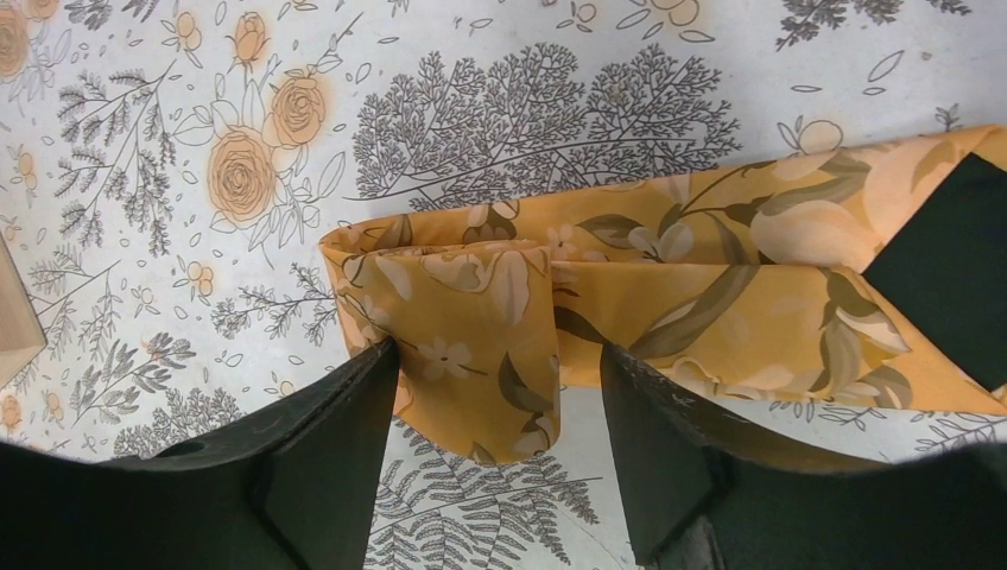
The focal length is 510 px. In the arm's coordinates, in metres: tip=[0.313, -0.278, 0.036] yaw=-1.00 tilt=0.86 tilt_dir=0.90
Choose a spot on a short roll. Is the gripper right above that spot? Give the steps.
Short roll: at (475, 322)
Where the gripper would land: (498, 354)
Error right in the picture ≈ 0.003 m
Error up in the picture ≈ 0.012 m
Picture right, in the arm's axes = (cos(yaw), sin(yaw)) = (cos(-1.00), sin(-1.00)) = (0.540, -0.841)
Picture up, in the arm's axes = (-sin(yaw), cos(yaw)) = (0.841, 0.540)
Move = error right × picture right + error up × picture up = 0.003 × (0.540, -0.841) + 0.012 × (0.841, 0.540) = (0.012, 0.004) m
Target = tip + move = (0.313, -0.278) + (0.012, 0.004) = (0.325, -0.274) m
Length of the move = √(0.012² + 0.004²) = 0.013 m
Lined up (within 0.02 m)? 0.013 < 0.02, so yes
